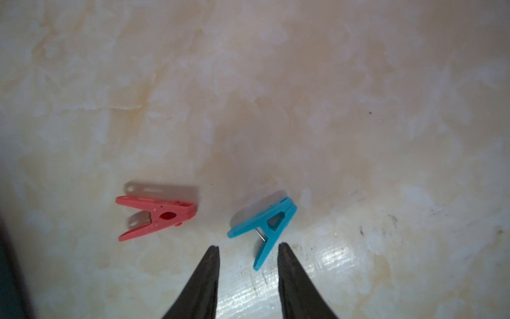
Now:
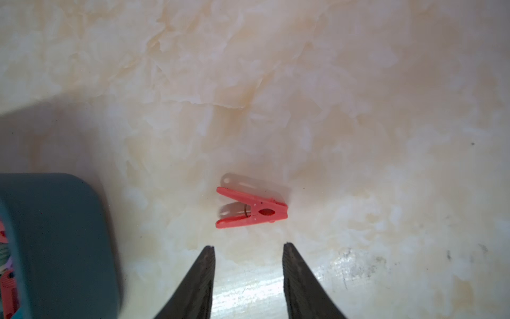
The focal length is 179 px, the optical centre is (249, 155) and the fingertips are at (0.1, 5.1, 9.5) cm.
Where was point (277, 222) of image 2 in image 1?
[184, 225]
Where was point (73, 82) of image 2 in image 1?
out of view
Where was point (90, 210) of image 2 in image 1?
out of view
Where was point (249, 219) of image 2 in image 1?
[150, 226]
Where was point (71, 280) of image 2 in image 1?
out of view
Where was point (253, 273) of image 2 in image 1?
[170, 283]
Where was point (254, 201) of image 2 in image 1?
[154, 207]
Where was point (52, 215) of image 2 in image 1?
out of view
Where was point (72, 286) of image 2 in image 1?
out of view
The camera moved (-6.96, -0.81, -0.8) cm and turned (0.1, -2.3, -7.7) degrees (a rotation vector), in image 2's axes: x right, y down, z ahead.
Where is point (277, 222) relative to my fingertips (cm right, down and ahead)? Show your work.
Match in image 1: (184, 225)
Lens distortion: small
With the camera's turn undone = (184, 225) rotated by (-0.1, 2.3, 7.7) degrees = (183, 216)
Shift in x = 183 − 277 = -94 px
Pixels from centre = 183 − 249 = -66 px
Depth = (focal length × move right − pixels from centre × move ahead) / shift = (179 × (-6.96) − (-66) × (-0.8)) / (-94) = (-1245.84 − 52.8) / (-94) = -1298.64 / (-94) = 13.8 cm
Right of the camera ≈ 2.1 cm
Down from the camera ≈ 4.8 cm
Offset = (right, down, depth) − fingertips = (2.1, 4.8, 13.8) − (0.1, 5.1, 9.5) = (2.0, -0.3, 4.3) cm
If I closed now, would that point be between the fingertips? no
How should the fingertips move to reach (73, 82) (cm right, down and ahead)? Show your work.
Match in image 1: out of view, so can't triangulate
Estimated depth ≈ 17.2 cm
Right of the camera ≈ -17.0 cm
Down from the camera ≈ -6.6 cm
Offset = (right, down, depth) − fingertips = (-17.0, -6.6, 17.2) − (0.1, 5.1, 9.5) = (-17.1, -11.7, 7.7) cm
If I closed now, would that point be between the fingertips? no
